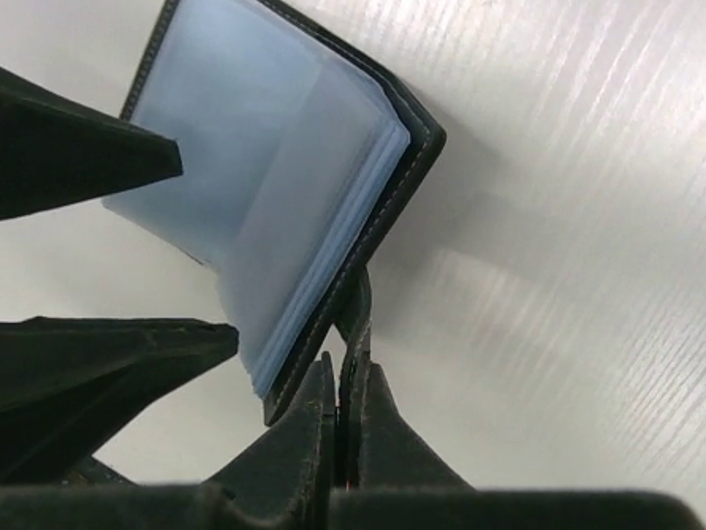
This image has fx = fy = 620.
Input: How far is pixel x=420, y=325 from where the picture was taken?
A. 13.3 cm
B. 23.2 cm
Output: B.
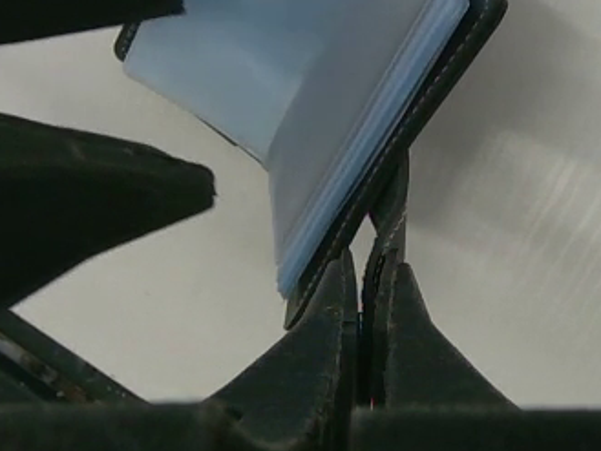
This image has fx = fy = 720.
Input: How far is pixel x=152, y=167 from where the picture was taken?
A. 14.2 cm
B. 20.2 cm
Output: A.
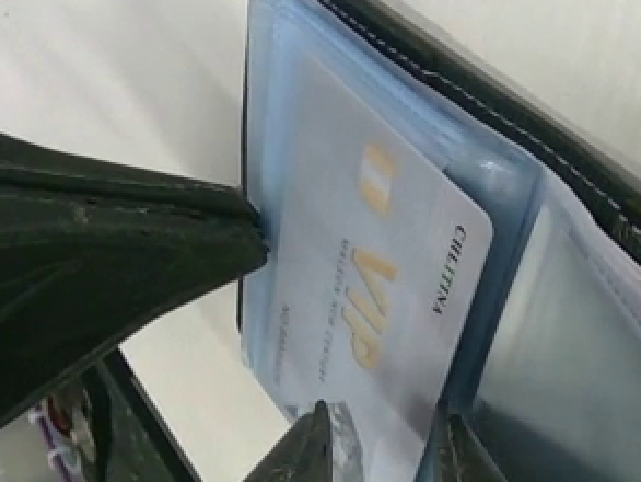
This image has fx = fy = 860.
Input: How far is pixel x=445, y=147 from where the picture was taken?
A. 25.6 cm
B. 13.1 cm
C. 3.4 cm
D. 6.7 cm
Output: B.
